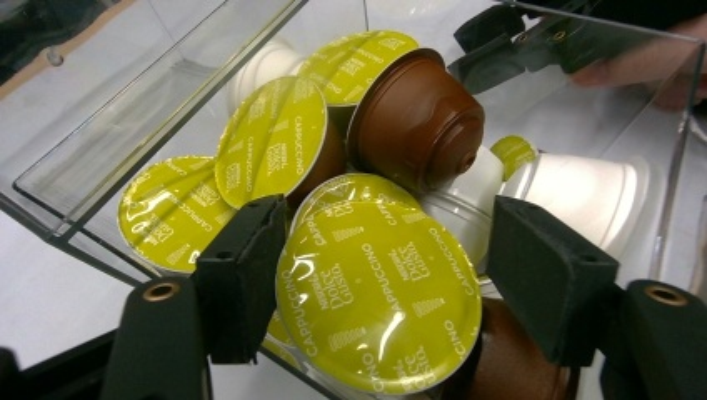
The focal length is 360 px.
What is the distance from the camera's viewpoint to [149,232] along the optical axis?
5.00 inches

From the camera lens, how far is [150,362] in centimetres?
5.0

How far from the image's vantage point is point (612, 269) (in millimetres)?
66

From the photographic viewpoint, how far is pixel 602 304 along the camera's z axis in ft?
0.224

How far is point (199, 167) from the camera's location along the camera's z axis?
146 mm
